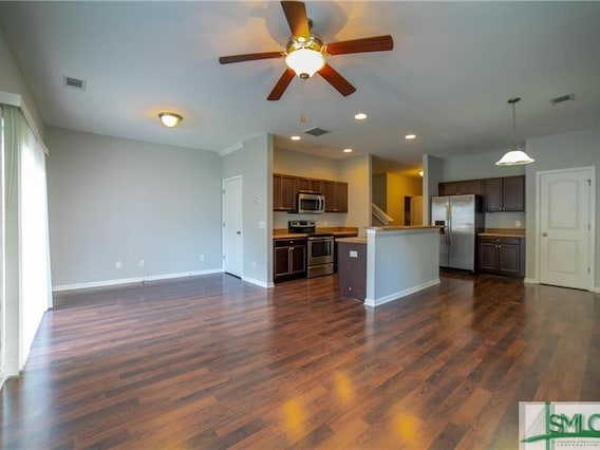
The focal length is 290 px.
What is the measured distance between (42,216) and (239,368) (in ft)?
11.3

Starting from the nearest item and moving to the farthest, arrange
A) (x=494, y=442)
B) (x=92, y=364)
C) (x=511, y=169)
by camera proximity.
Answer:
(x=494, y=442), (x=92, y=364), (x=511, y=169)

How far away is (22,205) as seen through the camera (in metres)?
2.62

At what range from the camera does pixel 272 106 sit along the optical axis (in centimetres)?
382

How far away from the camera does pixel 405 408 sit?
1891 mm

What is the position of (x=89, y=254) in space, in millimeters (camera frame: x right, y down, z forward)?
(-3688, 509, 4954)

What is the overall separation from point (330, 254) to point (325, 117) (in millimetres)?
3022

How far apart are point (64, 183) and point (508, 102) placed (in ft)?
22.3

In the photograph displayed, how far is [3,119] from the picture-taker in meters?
2.19

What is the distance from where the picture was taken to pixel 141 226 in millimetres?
5456

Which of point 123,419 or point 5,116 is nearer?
point 123,419

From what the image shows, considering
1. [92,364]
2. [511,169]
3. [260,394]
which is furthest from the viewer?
[511,169]

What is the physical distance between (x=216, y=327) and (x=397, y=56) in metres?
3.34

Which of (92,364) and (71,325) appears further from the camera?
(71,325)

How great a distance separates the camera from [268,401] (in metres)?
1.94

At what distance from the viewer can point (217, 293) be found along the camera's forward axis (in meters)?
4.70

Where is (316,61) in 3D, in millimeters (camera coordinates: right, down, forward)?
(119, -1210, 2129)

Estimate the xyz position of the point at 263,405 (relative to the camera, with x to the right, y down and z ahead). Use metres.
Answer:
(-0.25, 1.20, 1.91)

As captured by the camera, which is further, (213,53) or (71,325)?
(71,325)

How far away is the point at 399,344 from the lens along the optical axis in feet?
9.25

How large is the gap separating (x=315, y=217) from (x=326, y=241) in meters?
0.94

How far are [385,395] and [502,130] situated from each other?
499cm

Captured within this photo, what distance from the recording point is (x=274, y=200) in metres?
5.84
